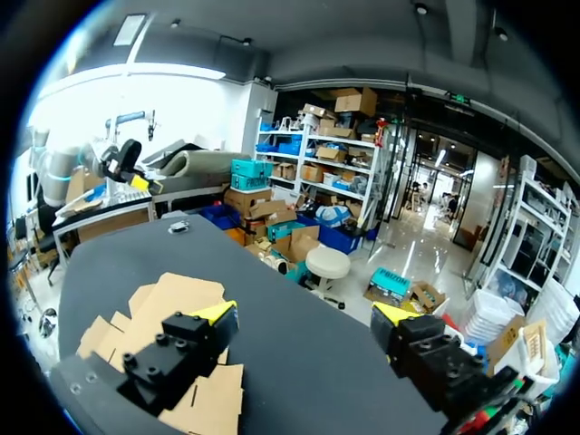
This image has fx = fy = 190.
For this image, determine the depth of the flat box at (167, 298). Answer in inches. Roughly 13.6 in.
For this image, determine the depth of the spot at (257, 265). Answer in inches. Roughly 22.1 in.
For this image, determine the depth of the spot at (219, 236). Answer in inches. Roughly 26.8 in.
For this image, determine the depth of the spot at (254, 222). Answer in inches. Roughly 78.5 in.
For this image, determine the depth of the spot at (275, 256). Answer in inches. Roughly 63.8 in.
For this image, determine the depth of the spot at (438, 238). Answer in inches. Roughly 147.3 in.
